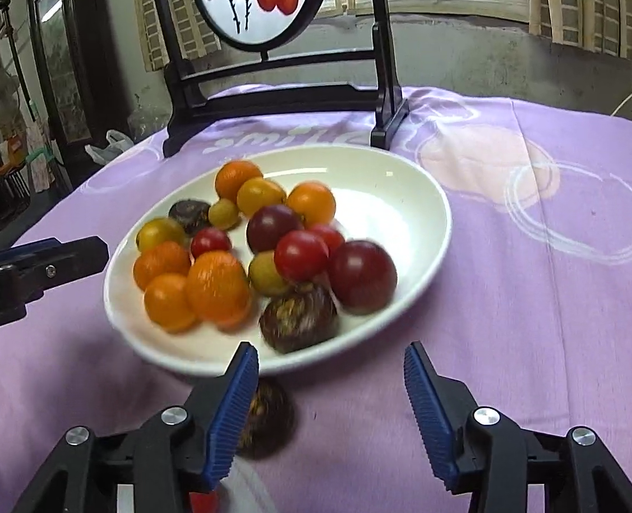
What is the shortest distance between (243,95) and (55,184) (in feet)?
5.51

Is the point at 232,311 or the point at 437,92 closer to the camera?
the point at 232,311

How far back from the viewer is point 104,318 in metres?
0.24

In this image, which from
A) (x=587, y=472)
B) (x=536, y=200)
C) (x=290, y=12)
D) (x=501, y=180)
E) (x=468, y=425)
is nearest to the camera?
(x=587, y=472)

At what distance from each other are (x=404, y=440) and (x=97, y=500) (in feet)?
0.43

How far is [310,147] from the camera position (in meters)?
0.33

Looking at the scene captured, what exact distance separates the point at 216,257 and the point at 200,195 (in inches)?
6.09

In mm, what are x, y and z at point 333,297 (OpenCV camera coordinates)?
(10, 23, 197)

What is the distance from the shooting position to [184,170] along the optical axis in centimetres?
41.3

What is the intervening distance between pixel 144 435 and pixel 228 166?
0.26m

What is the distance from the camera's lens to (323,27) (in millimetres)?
903

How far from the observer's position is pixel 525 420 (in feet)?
0.43

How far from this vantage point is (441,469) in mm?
68

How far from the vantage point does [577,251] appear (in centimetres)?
20.0

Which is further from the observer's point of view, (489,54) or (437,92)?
(489,54)

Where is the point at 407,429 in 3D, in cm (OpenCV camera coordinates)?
(4.3, 8.3, 14.6)

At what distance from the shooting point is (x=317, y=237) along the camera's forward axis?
196mm

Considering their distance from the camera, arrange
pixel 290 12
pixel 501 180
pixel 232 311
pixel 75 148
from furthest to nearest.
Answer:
pixel 75 148 > pixel 290 12 > pixel 501 180 > pixel 232 311

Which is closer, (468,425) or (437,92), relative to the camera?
(468,425)

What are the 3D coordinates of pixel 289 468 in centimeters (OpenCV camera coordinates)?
(-1.4, 10.0, 14.1)

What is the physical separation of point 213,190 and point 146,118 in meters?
1.39

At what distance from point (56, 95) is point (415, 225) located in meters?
1.90

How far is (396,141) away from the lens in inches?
15.05
